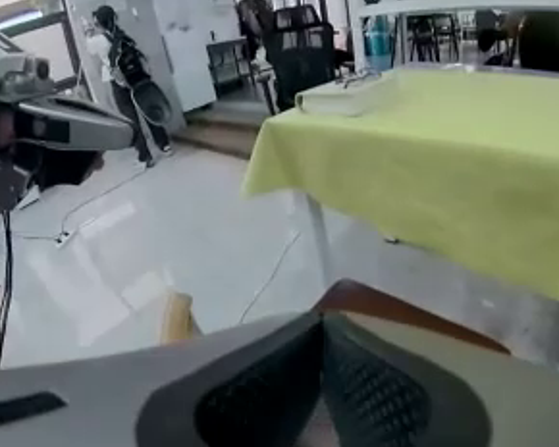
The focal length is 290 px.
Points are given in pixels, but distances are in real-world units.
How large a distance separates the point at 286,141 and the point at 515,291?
3.591ft

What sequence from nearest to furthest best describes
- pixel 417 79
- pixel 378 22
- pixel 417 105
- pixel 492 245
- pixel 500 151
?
pixel 500 151 < pixel 492 245 < pixel 417 105 < pixel 417 79 < pixel 378 22

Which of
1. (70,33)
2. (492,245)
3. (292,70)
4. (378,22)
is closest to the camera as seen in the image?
(492,245)

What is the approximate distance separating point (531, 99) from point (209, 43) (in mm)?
4267

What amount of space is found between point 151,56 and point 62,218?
2.065 m

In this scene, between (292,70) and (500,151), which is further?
(292,70)

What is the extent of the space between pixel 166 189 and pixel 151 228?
1.724ft

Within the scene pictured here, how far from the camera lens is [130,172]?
2812 mm

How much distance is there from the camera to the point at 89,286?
1558mm

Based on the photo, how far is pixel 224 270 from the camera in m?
1.470

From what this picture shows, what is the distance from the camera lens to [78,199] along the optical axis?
255.3 centimetres

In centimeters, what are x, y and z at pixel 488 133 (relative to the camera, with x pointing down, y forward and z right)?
(-12.9, 35.9, 31.8)

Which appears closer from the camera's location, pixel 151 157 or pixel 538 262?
pixel 538 262

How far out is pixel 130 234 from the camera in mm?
1908

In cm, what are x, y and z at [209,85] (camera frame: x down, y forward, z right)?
(-178.0, 354.2, -97.0)

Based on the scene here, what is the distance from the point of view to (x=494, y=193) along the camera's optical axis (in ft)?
1.182

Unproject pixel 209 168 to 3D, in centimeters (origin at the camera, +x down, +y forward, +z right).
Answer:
(-46.5, 249.4, -61.9)

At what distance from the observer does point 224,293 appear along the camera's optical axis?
134.8cm

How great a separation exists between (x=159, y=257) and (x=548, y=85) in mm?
1872

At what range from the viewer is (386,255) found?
1303 mm

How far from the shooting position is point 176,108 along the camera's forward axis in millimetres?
3426

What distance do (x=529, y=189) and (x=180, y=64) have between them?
12.513ft

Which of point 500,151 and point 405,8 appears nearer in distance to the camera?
point 500,151
